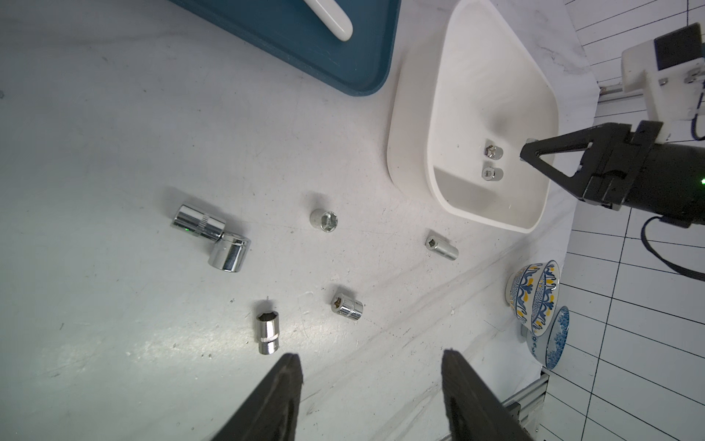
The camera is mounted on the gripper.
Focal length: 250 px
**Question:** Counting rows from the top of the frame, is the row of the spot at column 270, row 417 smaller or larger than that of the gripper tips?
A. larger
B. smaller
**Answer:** A.

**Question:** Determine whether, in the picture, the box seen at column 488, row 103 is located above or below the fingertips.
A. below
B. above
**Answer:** B.

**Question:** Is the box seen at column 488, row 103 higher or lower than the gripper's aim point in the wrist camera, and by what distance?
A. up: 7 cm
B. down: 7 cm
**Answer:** A.

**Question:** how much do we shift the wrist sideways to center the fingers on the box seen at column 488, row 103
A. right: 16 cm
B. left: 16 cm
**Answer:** A.

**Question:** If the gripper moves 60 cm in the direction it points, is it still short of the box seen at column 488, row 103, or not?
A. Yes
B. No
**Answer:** B.

